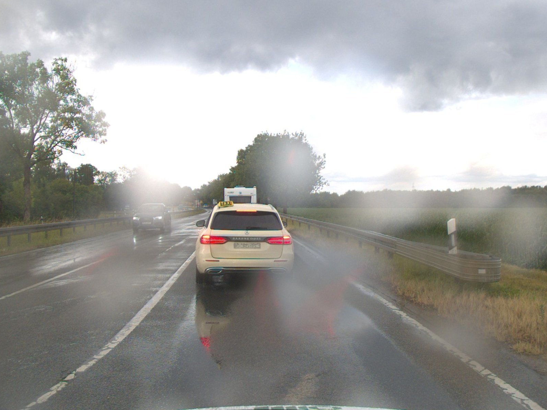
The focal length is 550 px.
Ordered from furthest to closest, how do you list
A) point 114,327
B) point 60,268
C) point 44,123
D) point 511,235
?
point 44,123
point 511,235
point 60,268
point 114,327

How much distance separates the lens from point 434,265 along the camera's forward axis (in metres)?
9.85

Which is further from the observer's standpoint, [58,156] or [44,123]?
[58,156]

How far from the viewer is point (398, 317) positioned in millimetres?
7405

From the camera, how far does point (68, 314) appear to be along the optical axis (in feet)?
24.9

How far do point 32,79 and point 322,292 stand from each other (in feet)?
104

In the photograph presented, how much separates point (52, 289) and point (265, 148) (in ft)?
212

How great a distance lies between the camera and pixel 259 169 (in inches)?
2927

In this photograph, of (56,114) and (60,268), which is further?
(56,114)

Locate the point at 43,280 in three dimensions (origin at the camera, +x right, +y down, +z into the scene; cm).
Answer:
(-461, 144, 1102)

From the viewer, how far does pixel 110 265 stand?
13.9 metres

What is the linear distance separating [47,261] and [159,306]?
8178mm

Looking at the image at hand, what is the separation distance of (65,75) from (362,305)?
29677 millimetres

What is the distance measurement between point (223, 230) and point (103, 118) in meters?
29.6

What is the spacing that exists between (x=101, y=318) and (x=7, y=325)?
3.76 feet

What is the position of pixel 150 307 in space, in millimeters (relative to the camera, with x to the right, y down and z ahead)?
(-1875, 1489, 8399)

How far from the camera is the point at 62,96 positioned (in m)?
34.4

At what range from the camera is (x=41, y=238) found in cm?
2499

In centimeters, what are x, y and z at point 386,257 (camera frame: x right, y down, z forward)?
(275, 122, 1349)

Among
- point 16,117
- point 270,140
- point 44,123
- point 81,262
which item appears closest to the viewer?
point 81,262

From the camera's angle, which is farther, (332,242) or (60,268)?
(332,242)

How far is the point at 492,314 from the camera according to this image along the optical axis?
272 inches

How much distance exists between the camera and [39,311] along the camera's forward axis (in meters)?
7.86
